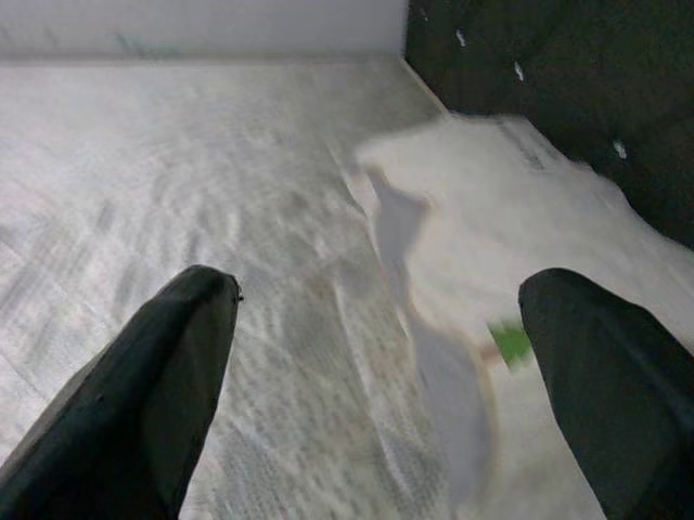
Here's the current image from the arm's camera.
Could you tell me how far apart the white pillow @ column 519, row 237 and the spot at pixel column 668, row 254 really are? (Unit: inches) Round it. I get 6 in.
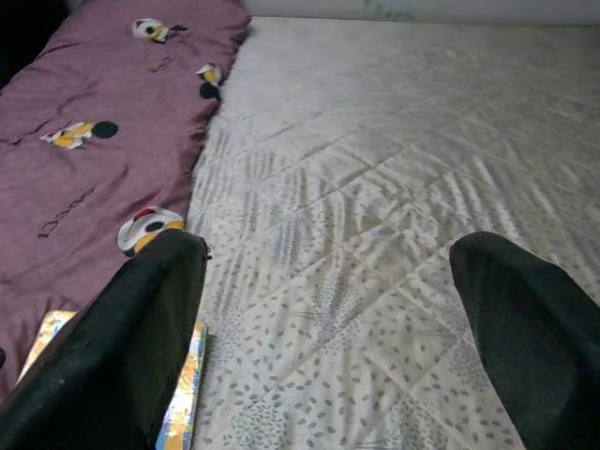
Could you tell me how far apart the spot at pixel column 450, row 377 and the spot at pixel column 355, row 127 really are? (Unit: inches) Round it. I get 20 in.
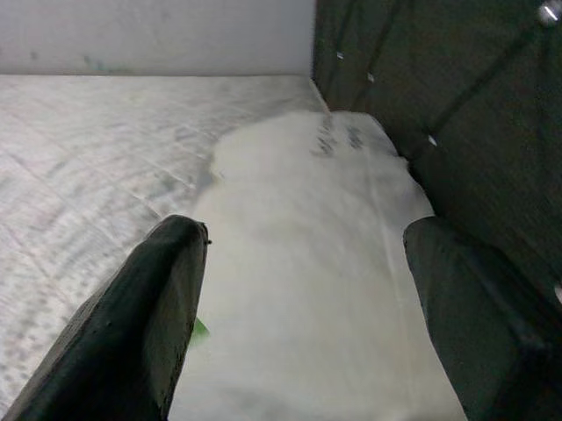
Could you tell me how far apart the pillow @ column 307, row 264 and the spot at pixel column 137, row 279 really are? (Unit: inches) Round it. I get 9 in.
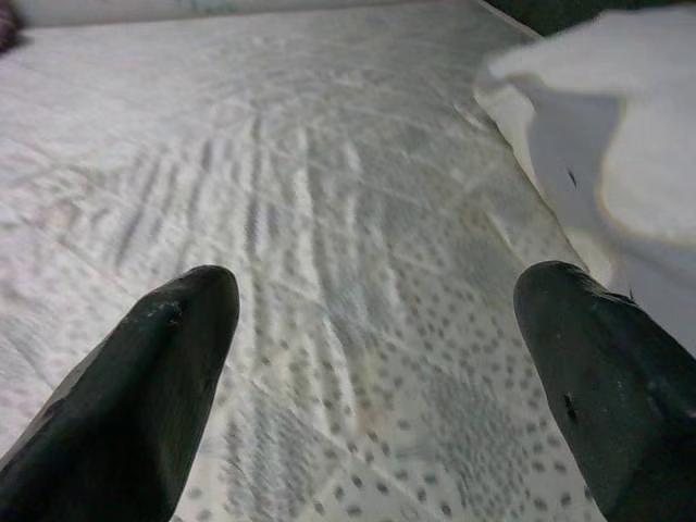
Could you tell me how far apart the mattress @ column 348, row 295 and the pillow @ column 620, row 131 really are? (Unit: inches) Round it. I get 11 in.
